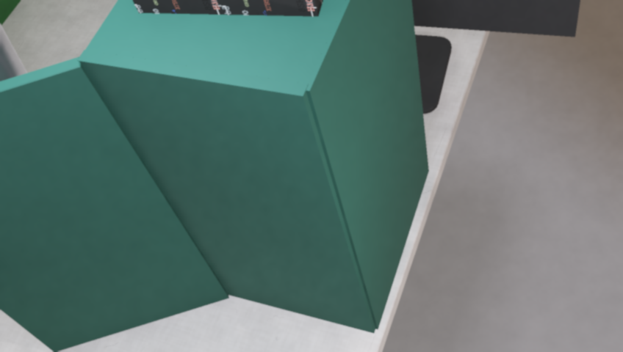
**Pixel (x=209, y=108) — depth, in centimetres? Answer in a sentence.**
That's 68.4cm.

**What is the distance between the camera and pixel (x=80, y=319), in centimetres? Answer in a sentence.**
It's 104.3cm away.

**How far off is pixel (x=195, y=298) from whoever took this picture, in centimetres? Tell me briefly.**
Maybe 107.4cm.

**What's the z-distance of pixel (x=370, y=306) from the camera, in centimetres? Tell me briefly.**
96.7cm, roughly.

**Estimate the distance that separates pixel (x=80, y=319) and pixel (x=574, y=340). In centimetres, please. Tell me briefly.**
About 121.7cm.

**Pixel (x=112, y=290) further away than pixel (x=574, y=340)?**
No

**Depth to pixel (x=552, y=125), please. In centimetres, please. Tell me briefly.**
About 213.7cm.

